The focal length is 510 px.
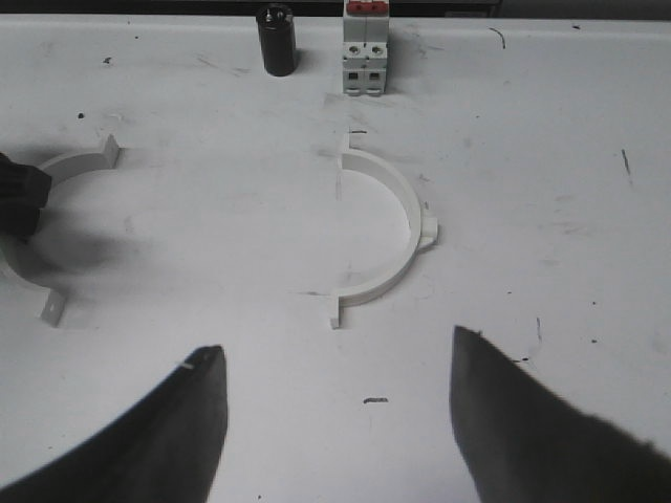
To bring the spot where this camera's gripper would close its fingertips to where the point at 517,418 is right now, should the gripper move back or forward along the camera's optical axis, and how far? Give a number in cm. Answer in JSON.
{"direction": "back", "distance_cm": 3.5}

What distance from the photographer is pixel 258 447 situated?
31.5cm

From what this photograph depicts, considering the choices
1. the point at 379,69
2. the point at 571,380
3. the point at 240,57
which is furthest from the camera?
the point at 240,57

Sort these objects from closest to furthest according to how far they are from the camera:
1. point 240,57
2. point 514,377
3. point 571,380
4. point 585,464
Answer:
point 585,464 < point 514,377 < point 571,380 < point 240,57

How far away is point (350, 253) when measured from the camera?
1.233 feet

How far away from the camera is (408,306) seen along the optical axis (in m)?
0.356

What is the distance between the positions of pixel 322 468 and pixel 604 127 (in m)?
0.341

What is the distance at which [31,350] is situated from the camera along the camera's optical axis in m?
0.345

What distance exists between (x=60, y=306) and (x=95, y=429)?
3.41 inches

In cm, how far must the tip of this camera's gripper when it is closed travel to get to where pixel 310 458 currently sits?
22.0

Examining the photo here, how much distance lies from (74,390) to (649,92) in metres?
0.496

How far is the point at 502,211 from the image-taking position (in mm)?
389

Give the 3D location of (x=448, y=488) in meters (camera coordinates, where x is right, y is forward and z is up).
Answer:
(0.067, 0.303, -0.145)

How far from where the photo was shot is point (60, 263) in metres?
0.374

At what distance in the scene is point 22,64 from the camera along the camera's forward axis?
0.468 m

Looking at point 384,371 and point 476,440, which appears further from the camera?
point 384,371

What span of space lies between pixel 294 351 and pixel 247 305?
46mm

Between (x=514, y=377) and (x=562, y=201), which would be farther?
(x=562, y=201)

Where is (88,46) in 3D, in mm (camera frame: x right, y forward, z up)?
(-224, 478, 177)

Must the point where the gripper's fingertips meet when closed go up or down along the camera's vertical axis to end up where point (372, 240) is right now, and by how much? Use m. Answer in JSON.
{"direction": "up", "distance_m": 0.031}

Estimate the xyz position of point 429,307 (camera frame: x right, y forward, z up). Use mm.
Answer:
(67, 355, -47)

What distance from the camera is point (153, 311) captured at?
0.357m

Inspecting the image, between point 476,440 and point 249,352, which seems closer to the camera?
point 476,440

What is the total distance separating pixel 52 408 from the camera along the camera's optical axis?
1.077ft

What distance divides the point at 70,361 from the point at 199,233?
12.0 cm

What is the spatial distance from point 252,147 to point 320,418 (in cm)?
21.9

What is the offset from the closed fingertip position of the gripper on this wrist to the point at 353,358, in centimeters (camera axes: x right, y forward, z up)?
(1.1, 22.3, -4.7)
